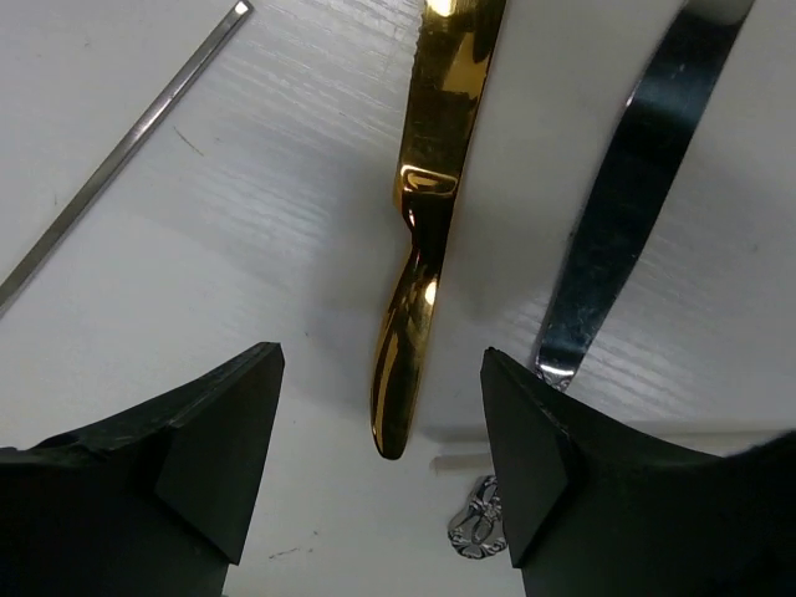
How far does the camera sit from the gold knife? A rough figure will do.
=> 5 inches.
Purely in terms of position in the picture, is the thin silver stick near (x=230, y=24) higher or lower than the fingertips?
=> Higher.
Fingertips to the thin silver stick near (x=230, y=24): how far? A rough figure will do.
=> 4 inches.
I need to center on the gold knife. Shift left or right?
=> Right.
